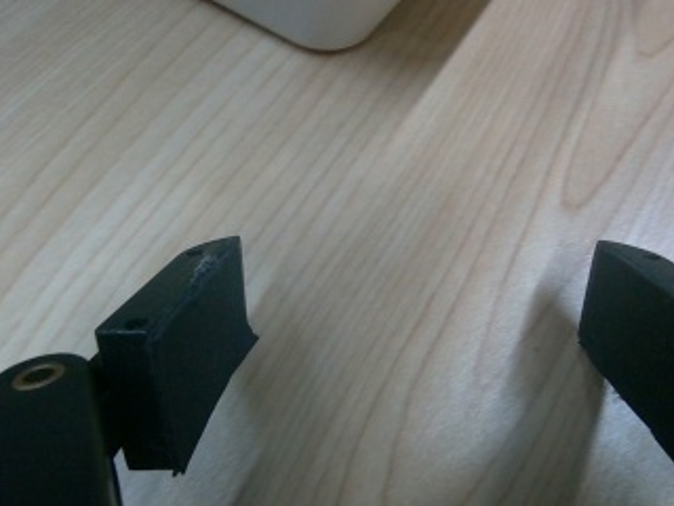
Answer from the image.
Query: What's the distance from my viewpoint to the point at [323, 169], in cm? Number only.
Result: 12.0
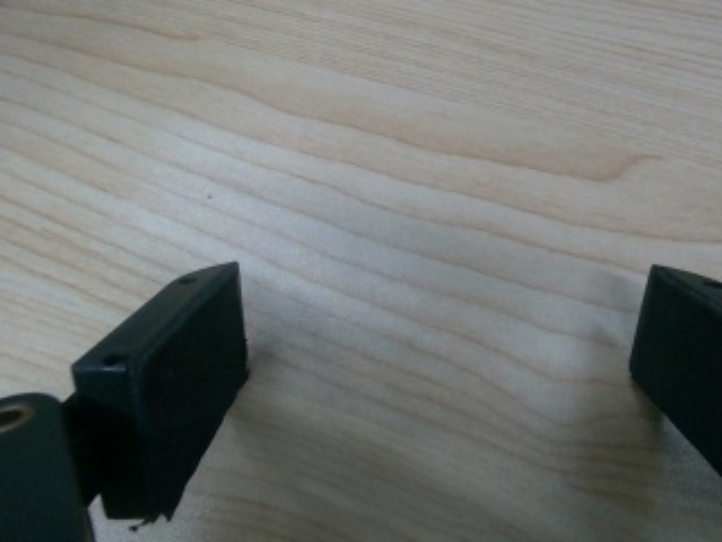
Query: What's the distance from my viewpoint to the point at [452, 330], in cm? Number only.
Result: 10.3
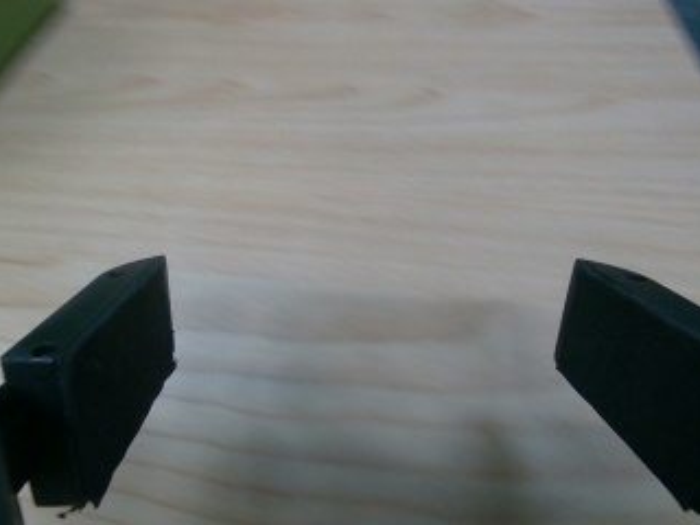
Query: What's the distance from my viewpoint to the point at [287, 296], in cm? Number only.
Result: 13.6
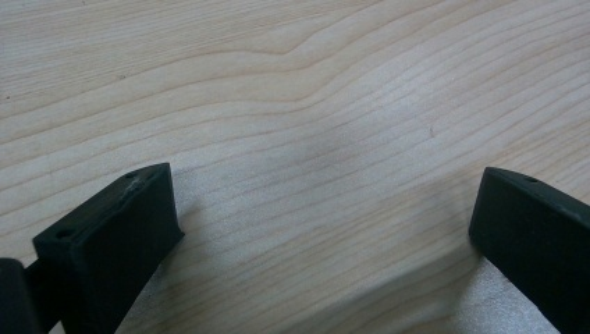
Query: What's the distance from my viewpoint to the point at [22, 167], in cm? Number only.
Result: 10.4
